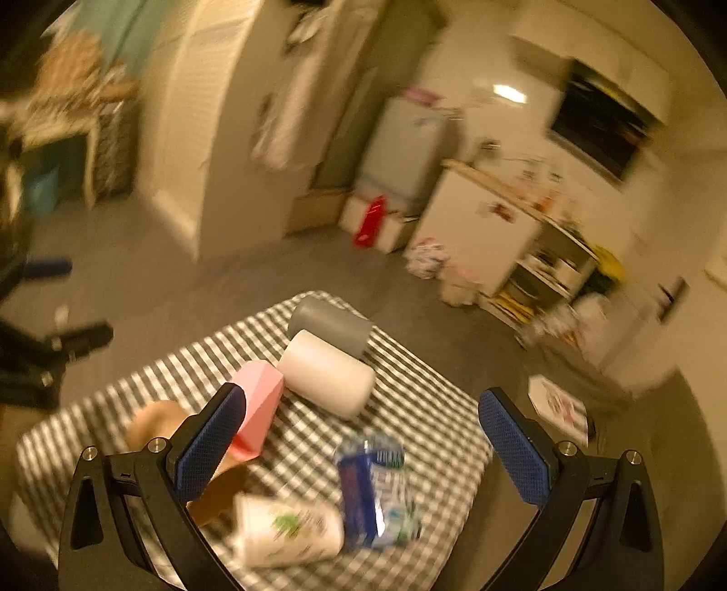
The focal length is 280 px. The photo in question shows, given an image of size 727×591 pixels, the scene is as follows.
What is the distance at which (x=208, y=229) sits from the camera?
111.5cm

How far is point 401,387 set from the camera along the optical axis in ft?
1.26

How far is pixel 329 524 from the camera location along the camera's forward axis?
168mm

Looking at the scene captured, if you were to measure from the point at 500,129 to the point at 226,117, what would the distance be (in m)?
1.89

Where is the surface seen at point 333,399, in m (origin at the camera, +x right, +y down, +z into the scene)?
(-0.031, 0.098, 0.280)

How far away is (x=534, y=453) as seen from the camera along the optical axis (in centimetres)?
6.2

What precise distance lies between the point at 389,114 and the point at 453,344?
1.52m

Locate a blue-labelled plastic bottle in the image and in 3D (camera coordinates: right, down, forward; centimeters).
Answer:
(373, 486), at (0.8, 15.1, 19.8)

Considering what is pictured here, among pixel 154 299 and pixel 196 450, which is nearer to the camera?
pixel 196 450

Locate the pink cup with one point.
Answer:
(257, 409)

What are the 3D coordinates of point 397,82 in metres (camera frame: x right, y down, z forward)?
(0.241, -1.582, 1.516)

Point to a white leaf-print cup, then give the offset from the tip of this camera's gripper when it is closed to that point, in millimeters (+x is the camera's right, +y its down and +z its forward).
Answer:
(291, 532), offset (-54, 128, 19)

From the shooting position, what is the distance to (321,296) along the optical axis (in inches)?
18.68

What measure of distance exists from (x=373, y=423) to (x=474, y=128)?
2240 mm

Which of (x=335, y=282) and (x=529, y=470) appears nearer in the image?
(x=529, y=470)

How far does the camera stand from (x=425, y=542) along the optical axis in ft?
0.69

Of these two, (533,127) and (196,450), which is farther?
(533,127)

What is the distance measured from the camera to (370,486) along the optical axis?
19.9cm

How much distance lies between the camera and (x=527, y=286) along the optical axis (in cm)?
178.2

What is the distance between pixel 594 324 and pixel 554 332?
313 millimetres
